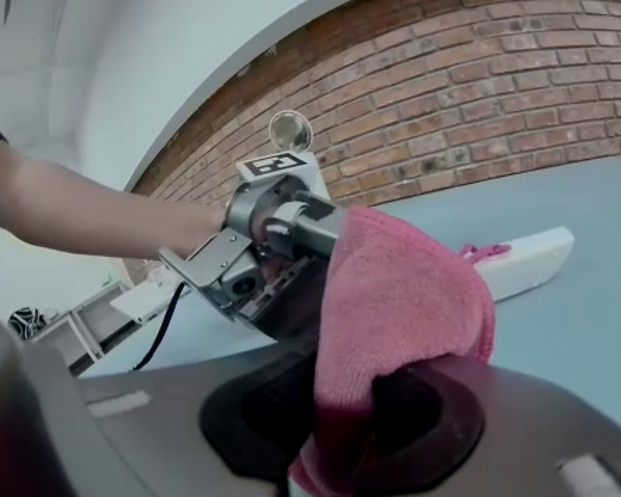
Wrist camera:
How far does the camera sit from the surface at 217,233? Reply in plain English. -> The distance from the camera to the surface at 217,233 is 18.1 centimeters.
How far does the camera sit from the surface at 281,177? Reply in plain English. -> The distance from the camera to the surface at 281,177 is 17.6 centimeters.
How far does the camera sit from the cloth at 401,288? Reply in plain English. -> The distance from the camera to the cloth at 401,288 is 8.3 centimeters.
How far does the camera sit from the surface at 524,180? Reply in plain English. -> The distance from the camera to the surface at 524,180 is 34.0 centimeters.
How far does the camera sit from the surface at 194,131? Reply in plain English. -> The distance from the camera to the surface at 194,131 is 94.0 centimeters.
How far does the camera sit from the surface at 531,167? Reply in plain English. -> The distance from the camera to the surface at 531,167 is 37.4 centimeters.
